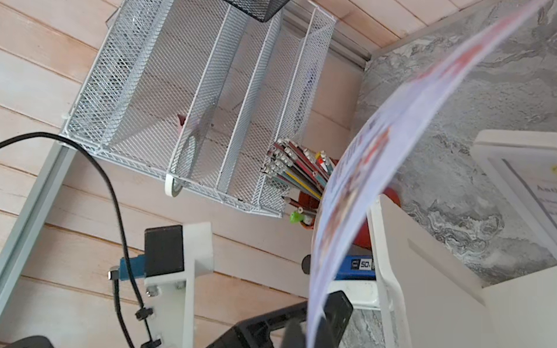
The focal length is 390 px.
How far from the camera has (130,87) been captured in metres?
0.52

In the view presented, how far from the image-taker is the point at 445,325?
11.43 inches

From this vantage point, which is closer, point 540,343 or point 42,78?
point 540,343

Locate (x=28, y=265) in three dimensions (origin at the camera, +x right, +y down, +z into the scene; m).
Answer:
(-0.338, 0.111, 0.585)

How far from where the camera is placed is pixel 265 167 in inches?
21.76

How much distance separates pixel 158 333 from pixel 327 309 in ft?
0.36

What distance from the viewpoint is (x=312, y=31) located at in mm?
628

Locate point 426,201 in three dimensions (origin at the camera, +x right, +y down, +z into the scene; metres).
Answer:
(0.203, 0.033, 0.529)

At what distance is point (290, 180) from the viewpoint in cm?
54.5

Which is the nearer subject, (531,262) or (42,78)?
(531,262)

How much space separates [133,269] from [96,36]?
1.549 ft

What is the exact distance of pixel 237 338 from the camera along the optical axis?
0.26 meters

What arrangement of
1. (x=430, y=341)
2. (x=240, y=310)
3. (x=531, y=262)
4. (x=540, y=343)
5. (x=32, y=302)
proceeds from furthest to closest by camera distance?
1. (x=240, y=310)
2. (x=32, y=302)
3. (x=531, y=262)
4. (x=540, y=343)
5. (x=430, y=341)

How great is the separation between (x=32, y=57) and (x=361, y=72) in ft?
1.93

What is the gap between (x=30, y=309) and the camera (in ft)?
1.93

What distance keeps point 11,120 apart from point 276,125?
383mm

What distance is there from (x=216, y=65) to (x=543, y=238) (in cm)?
46.5

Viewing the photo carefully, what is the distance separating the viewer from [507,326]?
0.38 meters

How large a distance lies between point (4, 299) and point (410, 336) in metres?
0.52

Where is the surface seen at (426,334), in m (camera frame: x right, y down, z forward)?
(0.097, 0.095, 0.261)

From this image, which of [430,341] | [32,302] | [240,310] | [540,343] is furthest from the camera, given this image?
[240,310]

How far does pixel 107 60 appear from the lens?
0.51m
